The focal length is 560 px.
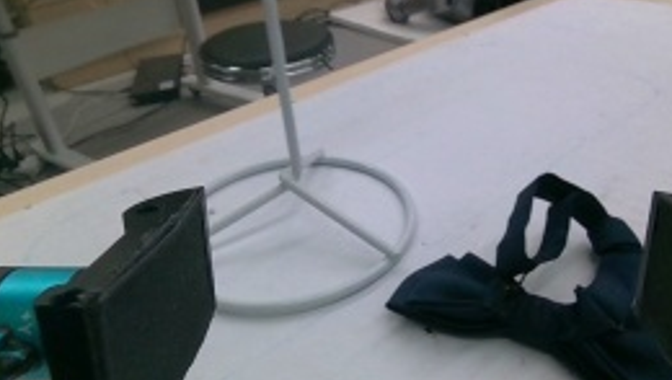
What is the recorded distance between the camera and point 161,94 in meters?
2.232

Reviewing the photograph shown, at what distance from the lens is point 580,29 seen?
52.0 centimetres

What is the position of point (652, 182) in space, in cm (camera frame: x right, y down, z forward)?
(17.8, -0.4, 30.4)

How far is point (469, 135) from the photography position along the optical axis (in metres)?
0.372

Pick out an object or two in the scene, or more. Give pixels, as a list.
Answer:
- navy bow tie (546,314)

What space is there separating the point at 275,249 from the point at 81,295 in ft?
0.752

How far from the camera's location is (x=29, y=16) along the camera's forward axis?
89.82 inches

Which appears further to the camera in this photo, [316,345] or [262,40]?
[262,40]

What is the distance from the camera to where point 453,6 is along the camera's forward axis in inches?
95.48

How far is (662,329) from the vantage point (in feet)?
0.301

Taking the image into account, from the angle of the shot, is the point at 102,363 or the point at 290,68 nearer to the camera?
the point at 102,363

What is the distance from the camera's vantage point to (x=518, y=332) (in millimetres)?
219

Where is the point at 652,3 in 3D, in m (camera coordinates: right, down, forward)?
(0.331, -0.194, 0.565)

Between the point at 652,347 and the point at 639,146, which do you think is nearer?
the point at 652,347

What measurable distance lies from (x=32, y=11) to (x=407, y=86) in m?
2.302

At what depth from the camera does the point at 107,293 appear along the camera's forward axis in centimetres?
6.7

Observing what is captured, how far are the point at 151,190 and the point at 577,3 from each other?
1.594ft

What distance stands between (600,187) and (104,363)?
0.297 meters
